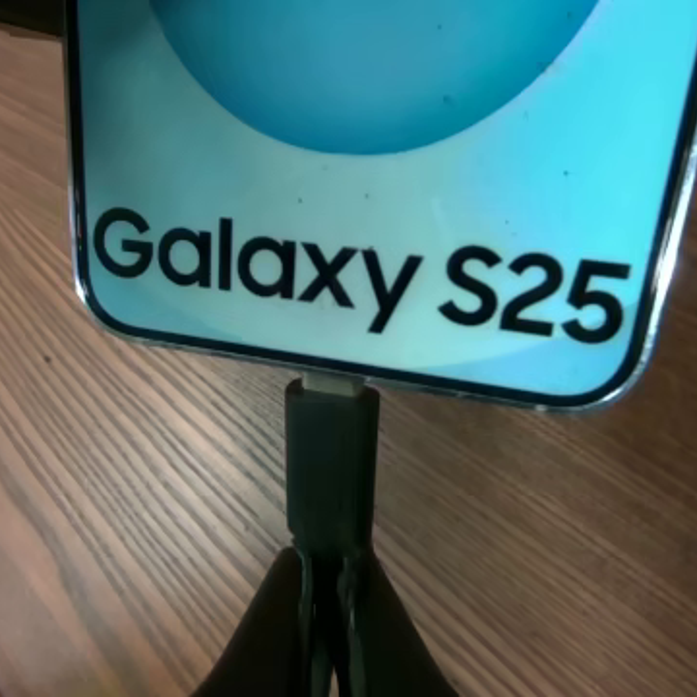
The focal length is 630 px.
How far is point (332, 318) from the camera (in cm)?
7.6
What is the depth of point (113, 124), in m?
0.076
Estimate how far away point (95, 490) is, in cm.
27.9
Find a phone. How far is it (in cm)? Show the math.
Position in the image: (384, 175)
Edge pixels: (72, 204), (688, 204)
Size in pixels = 688 − 72 = 616 px
Physical size ≈ 7.2 cm
Depth = focal length × physical size / size in pixels = 630 × 7.2 / 616 = 7.4 cm
